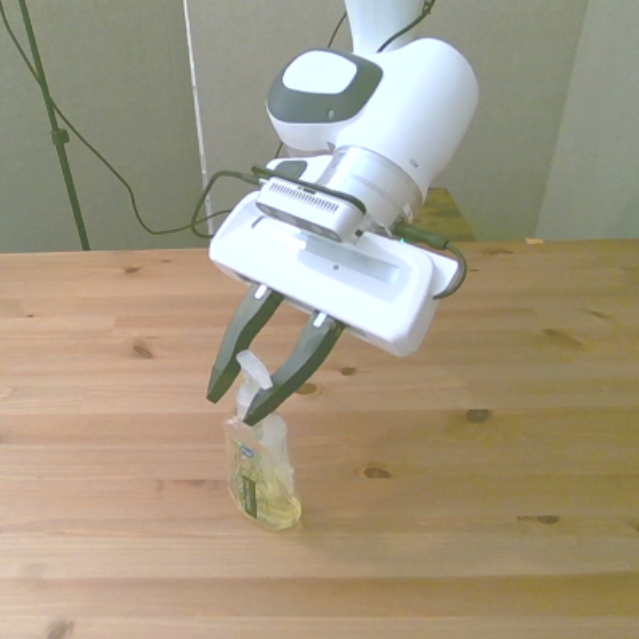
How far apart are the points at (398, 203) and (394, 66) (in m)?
0.123
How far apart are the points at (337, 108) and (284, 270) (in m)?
0.139
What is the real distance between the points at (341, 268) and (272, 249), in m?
0.066
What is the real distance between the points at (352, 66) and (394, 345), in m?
0.233
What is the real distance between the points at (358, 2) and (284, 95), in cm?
20.2
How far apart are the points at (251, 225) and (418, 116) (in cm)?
16.1
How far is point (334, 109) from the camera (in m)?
0.512
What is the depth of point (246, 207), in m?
0.544
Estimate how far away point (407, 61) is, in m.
0.519
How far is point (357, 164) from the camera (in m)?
0.488
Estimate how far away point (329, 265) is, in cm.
48.8
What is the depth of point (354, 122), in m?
0.513
